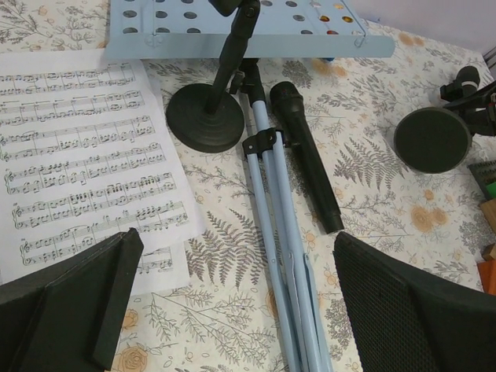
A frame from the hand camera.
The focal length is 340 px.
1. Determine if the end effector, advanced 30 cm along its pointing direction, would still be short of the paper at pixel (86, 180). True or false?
False.
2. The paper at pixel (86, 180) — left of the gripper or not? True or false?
True.
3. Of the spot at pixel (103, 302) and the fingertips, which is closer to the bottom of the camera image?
The spot at pixel (103, 302).
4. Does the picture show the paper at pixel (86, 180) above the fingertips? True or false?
True.
